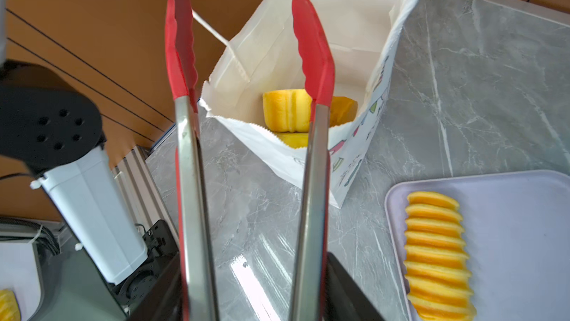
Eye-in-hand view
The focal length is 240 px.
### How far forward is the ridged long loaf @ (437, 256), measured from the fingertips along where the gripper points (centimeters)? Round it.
13 cm

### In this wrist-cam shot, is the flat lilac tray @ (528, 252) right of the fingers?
yes

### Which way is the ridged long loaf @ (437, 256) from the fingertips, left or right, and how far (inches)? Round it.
9 in to the right

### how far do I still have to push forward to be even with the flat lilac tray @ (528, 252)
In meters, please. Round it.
0.14 m

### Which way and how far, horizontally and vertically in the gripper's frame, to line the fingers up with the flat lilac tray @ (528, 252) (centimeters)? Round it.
33 cm to the right, then 17 cm down

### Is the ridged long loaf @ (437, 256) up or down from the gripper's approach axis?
down

